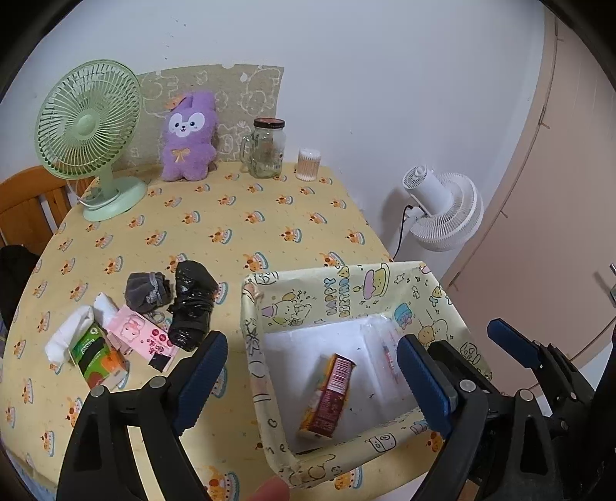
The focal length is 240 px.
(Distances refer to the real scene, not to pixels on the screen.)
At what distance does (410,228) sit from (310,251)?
1.630 ft

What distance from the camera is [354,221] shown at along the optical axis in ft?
1.503

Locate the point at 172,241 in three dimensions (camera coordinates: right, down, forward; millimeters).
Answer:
(-221, -44, 332)

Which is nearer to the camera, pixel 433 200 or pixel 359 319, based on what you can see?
pixel 359 319

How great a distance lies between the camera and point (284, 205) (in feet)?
1.480

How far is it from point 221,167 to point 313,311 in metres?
0.497

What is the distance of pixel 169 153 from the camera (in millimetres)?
420

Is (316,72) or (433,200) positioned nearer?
(316,72)

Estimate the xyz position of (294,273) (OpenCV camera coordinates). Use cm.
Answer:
(-1.4, 0.3, 19.6)

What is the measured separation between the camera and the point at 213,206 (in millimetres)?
416

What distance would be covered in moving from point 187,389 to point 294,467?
8.2cm

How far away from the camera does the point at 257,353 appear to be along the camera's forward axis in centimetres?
14.4

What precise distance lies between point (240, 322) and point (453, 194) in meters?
0.730

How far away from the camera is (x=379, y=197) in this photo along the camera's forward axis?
801 millimetres

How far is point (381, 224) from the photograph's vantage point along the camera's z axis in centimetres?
90.3

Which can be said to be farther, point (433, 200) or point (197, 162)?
point (433, 200)

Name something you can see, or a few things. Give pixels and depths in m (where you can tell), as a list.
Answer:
- yellow cake-print tablecloth [230,216]: 0.404 m
- green tissue pack [92,354]
- rolled grey sock [148,291]: 0.224 m
- clear plastic pack [385,347]
- small red-and-yellow tissue packet [327,397]: 0.169 m
- paper-wrapped cartoon-print yellow box [347,296]: 0.234 m

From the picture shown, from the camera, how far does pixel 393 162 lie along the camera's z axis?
0.702m
